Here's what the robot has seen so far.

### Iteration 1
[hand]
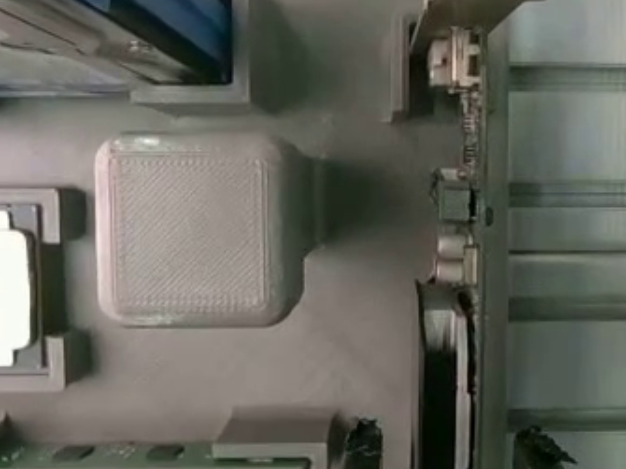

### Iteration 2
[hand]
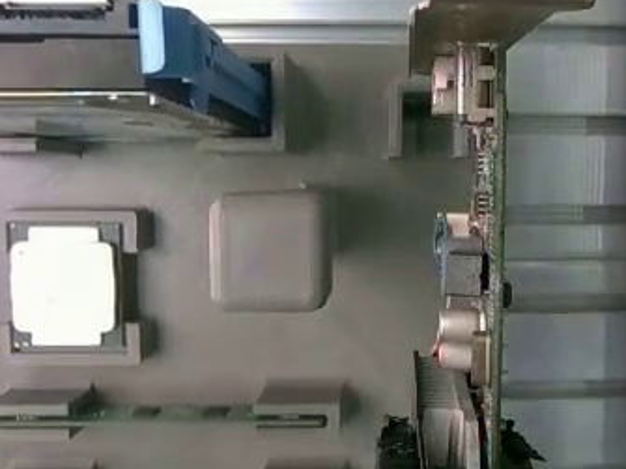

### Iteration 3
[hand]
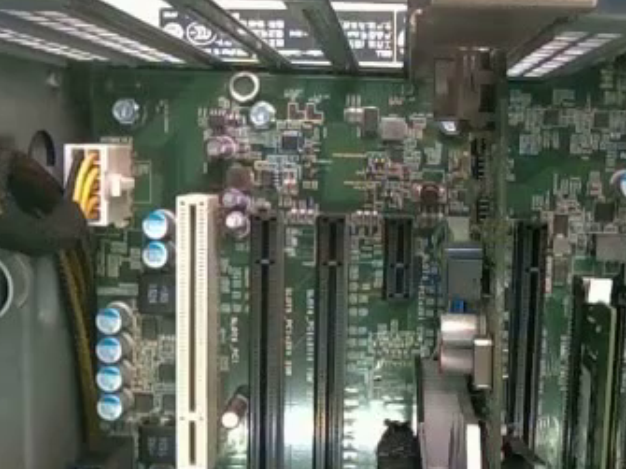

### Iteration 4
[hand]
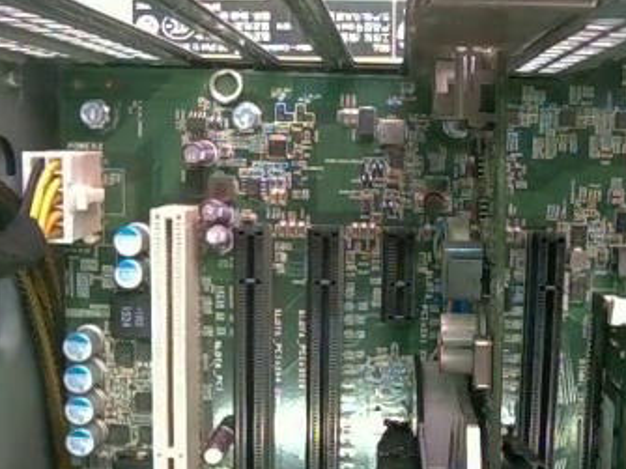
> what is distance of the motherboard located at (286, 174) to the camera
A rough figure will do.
8 in
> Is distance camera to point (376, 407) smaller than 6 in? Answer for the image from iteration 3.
no
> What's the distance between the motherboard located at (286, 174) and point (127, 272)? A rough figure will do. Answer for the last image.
2 in
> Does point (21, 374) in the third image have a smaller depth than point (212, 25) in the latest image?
no
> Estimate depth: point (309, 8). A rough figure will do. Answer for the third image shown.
5 in
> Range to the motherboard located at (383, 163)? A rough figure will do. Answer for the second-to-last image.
9 in
